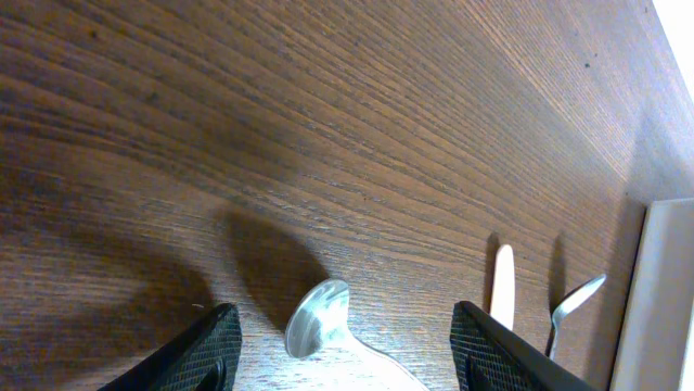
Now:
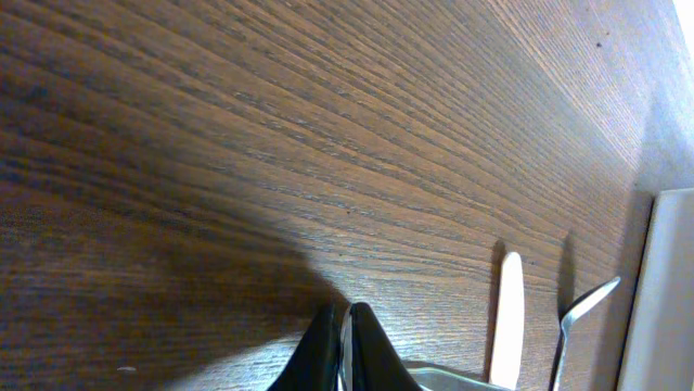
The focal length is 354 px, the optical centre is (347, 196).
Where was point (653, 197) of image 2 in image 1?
[645, 206]
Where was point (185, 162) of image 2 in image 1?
[246, 151]
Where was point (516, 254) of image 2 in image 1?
[509, 247]
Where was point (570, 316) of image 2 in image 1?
[561, 310]
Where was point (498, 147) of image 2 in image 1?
[492, 152]
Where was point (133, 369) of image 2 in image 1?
[202, 307]
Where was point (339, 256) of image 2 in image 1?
[357, 235]
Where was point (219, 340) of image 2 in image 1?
[263, 292]
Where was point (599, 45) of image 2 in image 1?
[587, 65]
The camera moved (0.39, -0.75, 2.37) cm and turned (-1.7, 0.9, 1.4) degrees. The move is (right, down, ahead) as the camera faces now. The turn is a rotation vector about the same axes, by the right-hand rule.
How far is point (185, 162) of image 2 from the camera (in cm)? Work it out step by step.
Same point in image 1: (246, 151)
Lens distortion: small
Without the rotation = (246, 151) rotated by (1.7, -0.9, -1.4) degrees = (238, 143)
Shift in x = 238 - 185 = 53 px
Pixels from centre = 238 - 347 = -109 px
Depth = (focal length * move right - pixels from centre * move ahead) / shift = (354 * 0.39 - (-109) * 2.37) / 53 = (138.06 - (-258.33)) / 53 = 396.39 / 53 = 7.5 cm
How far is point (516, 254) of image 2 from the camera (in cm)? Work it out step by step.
Same point in image 1: (509, 247)
Lens distortion: small
Without the rotation = (509, 247) rotated by (1.7, -0.9, -1.4) degrees = (503, 232)
Shift in y = 232 - 254 = -22 px
Pixels from centre = 232 - 196 = 36 px
Depth = (focal length * move down - pixels from centre * move ahead) / shift = (354 * (-0.75) - 36 * 2.37) / (-22) = (-265.5 - 85.32) / (-22) = -350.82 / (-22) = 15.9 cm
